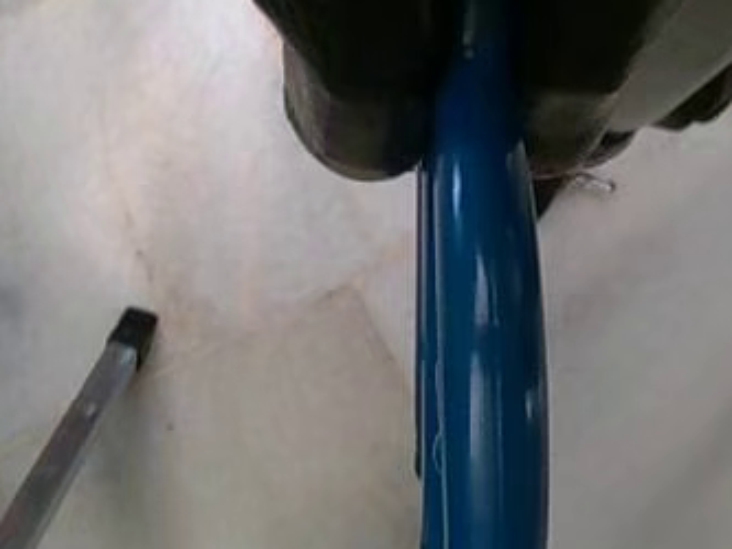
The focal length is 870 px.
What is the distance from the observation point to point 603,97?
80 mm

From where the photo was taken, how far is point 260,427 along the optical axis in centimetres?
61.4

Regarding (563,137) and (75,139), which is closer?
(563,137)

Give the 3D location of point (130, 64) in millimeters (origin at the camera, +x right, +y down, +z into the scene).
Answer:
(-162, -146, 618)

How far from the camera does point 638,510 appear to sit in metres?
0.595

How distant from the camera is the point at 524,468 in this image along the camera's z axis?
76mm

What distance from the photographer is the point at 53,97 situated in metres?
0.622

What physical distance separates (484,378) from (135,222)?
0.570 m

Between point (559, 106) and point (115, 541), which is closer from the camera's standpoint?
point (559, 106)

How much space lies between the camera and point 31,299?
0.626 meters

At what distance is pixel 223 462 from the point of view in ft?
2.024

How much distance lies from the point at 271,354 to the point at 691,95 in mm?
487

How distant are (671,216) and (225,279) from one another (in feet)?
1.012

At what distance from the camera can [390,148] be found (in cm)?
8.9

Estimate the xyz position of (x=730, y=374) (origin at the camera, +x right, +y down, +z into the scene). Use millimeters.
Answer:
(249, 68, 586)

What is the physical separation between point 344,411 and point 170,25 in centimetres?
29.3
